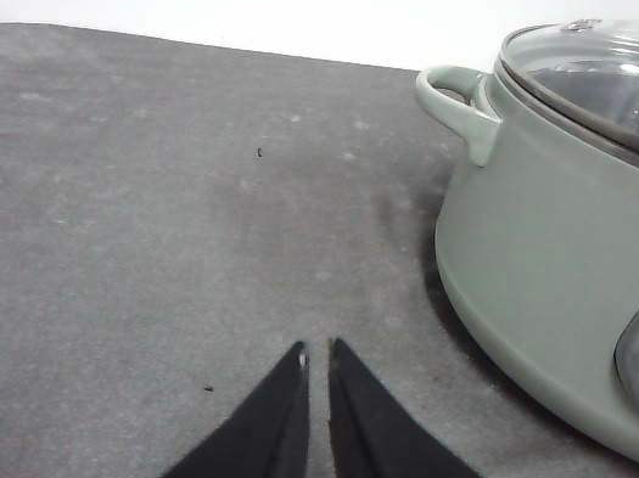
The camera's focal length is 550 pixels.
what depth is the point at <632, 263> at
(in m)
Close to 0.199 m.
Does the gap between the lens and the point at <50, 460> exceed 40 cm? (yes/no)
no
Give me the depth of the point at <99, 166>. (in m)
Estimated at 0.416 m.
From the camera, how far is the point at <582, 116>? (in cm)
I'd estimate 20.9 cm.
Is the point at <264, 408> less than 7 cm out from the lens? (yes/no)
no
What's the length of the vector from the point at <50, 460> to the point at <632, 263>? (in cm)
Close to 23.3 cm.
